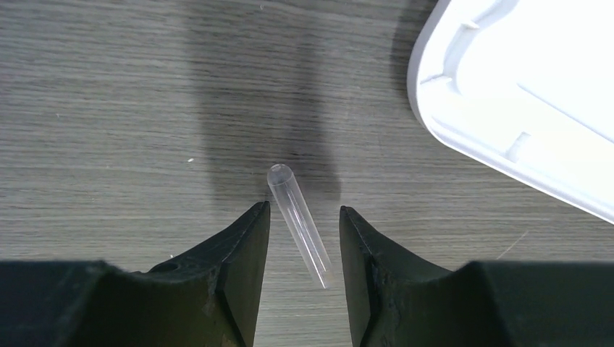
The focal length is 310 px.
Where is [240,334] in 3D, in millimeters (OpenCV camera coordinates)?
(-19, 44, 86)

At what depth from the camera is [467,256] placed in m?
0.193

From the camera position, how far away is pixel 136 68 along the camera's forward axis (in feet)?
0.398

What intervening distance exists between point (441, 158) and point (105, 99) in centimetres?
15.4

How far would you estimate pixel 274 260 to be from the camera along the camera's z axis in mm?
175

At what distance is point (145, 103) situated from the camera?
0.128 metres

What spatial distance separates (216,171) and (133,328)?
0.358 ft

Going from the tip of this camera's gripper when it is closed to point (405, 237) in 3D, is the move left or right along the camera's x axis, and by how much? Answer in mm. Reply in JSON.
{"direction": "right", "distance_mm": 58}

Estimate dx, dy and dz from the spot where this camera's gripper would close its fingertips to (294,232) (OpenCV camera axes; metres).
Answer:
(-0.005, 0.014, 0.018)

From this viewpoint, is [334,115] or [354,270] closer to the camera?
[354,270]

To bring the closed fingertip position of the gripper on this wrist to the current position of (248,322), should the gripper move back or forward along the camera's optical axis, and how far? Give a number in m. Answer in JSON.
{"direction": "back", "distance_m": 0.050}

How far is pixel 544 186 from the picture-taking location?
0.527 ft

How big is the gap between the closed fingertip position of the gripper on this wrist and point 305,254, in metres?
0.038

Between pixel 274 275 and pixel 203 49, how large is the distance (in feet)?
0.408

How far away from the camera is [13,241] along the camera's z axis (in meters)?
0.149

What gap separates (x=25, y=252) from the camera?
153 millimetres

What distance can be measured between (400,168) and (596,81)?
0.095 m

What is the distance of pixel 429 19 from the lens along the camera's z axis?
11.8 centimetres

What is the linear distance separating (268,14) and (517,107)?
11.5 cm

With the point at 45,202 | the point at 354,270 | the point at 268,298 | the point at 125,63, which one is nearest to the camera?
the point at 354,270

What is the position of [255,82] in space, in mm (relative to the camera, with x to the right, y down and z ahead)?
(-22, -38, 130)

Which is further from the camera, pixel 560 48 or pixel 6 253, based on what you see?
pixel 6 253

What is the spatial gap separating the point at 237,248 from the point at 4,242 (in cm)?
13.9

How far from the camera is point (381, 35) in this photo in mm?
127

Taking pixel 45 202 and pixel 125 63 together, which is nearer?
pixel 125 63

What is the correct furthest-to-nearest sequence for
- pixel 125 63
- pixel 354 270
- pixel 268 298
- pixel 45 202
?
pixel 268 298 → pixel 45 202 → pixel 125 63 → pixel 354 270

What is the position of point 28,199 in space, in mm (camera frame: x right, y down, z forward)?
(-127, 12, 141)
